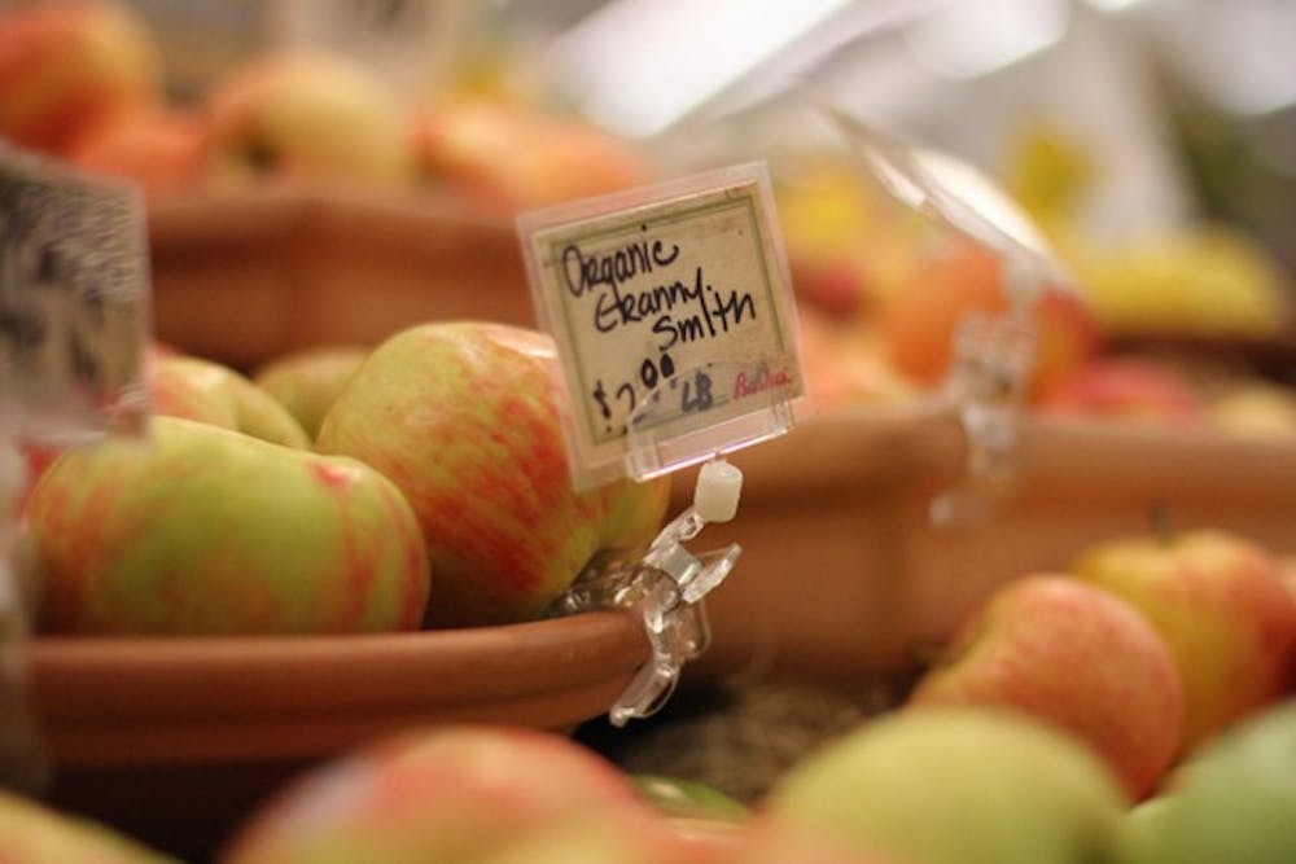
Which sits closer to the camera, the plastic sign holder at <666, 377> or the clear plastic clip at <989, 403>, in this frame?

Looks like the plastic sign holder.

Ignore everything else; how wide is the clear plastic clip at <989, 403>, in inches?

My estimate is 0.8 inches.

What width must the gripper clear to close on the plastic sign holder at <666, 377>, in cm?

5.0 centimetres

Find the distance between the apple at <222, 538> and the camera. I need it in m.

The apple at <222, 538> sits about 0.419 metres away.

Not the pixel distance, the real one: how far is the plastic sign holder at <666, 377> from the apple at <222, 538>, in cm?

My estimate is 10.2 centimetres.

